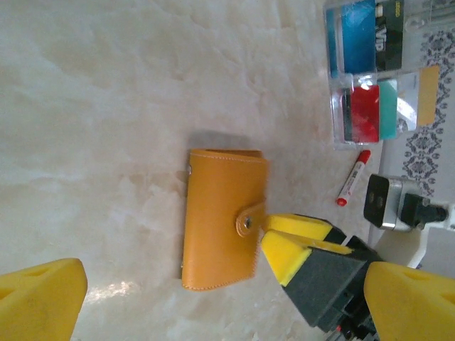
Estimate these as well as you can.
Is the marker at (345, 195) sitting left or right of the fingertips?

right

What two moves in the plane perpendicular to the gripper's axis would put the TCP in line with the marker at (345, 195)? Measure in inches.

7.8 in right, 6.4 in down

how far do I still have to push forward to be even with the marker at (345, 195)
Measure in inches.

13.0 in

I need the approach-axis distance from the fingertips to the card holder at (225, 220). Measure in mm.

107 mm

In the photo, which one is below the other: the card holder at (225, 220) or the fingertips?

the fingertips

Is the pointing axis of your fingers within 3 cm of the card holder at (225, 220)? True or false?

false

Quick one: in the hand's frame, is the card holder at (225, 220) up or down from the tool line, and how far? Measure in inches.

2.1 in down

